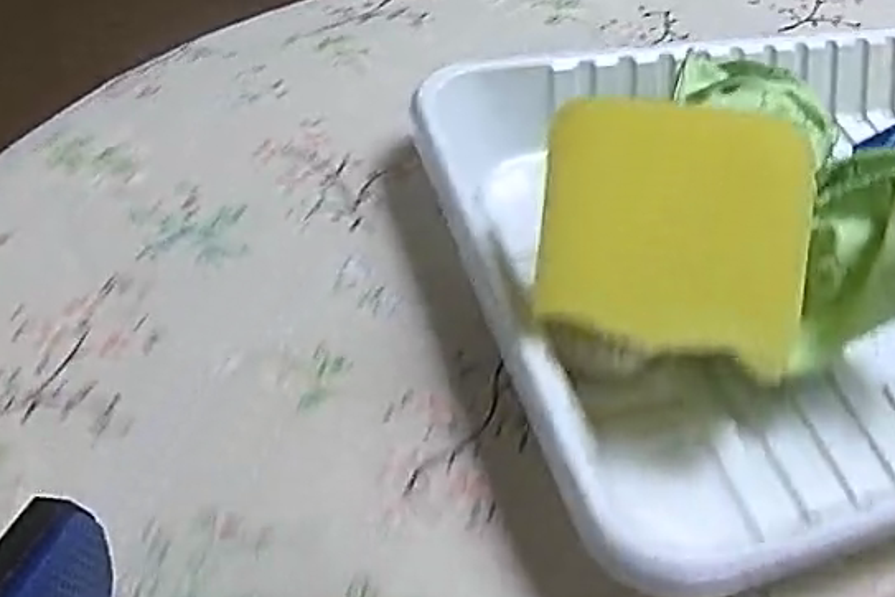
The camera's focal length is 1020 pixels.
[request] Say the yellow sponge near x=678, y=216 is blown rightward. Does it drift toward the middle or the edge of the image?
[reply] The edge
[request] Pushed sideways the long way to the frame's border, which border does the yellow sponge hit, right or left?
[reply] Left
